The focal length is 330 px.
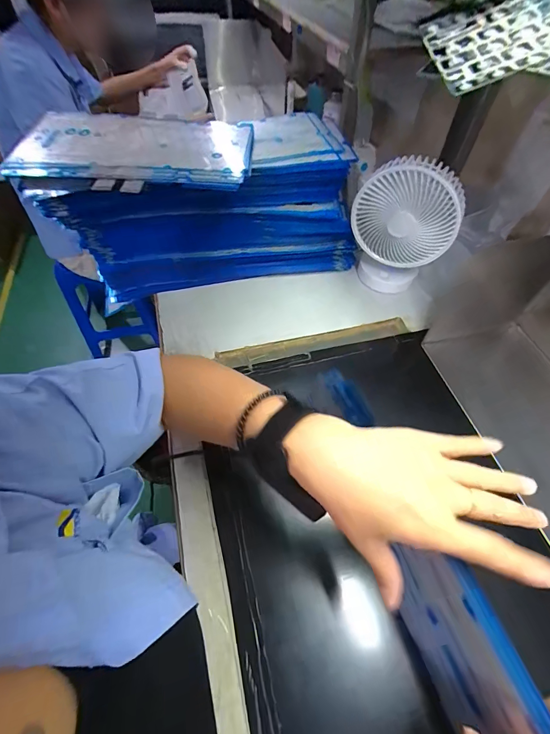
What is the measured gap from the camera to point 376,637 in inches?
11.82

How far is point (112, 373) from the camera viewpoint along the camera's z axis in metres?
0.290

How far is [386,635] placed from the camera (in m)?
0.302

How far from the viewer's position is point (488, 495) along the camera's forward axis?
225 millimetres

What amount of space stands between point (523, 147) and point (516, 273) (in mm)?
279

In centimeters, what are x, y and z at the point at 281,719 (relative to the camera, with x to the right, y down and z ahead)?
(0.6, 29.0, 27.2)

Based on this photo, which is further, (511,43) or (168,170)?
(168,170)

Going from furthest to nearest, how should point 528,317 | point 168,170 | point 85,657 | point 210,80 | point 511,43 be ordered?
point 210,80 → point 528,317 → point 168,170 → point 511,43 → point 85,657

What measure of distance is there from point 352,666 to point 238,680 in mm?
100

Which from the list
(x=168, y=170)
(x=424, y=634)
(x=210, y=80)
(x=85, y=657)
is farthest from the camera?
(x=210, y=80)

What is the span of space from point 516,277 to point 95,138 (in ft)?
1.970

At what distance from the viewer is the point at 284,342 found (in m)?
0.504

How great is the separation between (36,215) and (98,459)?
1.169m

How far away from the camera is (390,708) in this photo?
0.887 feet

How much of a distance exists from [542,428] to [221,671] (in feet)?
1.701

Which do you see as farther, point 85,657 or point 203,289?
point 203,289

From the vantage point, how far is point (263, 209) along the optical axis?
498mm

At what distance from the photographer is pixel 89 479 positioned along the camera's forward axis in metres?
0.260

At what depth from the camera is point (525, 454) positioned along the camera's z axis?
1.639 ft

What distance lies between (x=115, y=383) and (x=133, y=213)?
298mm

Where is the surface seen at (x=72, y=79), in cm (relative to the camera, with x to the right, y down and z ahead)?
(-52.1, -74.0, 84.9)

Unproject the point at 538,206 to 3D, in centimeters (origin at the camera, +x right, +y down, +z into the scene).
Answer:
(42.2, -25.8, 52.8)

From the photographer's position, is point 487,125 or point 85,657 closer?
point 85,657
